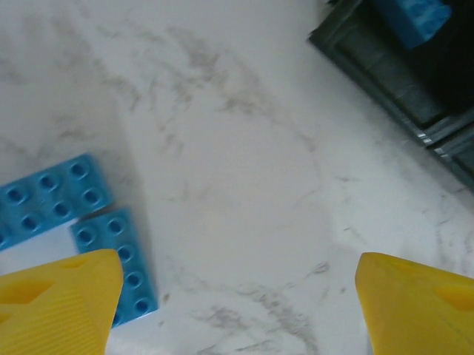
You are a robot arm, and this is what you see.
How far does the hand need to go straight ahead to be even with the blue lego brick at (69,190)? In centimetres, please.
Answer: Around 6.1 centimeters.
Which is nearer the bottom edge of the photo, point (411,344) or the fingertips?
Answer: Point (411,344).
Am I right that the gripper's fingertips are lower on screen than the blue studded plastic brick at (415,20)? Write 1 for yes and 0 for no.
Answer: 1.
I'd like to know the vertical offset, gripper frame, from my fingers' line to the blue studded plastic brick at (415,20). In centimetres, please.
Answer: 6.8 centimeters up.
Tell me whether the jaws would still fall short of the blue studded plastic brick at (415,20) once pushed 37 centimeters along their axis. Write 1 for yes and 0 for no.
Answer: 0
